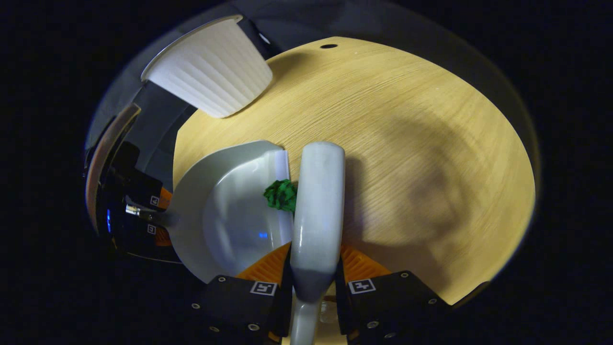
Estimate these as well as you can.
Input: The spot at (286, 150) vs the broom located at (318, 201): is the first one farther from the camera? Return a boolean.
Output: true
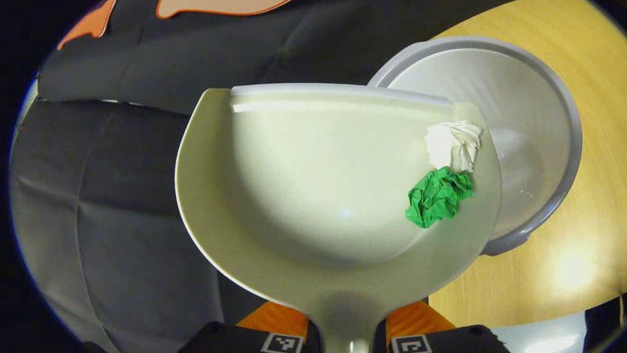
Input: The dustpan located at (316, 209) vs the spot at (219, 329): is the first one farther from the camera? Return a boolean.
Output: true
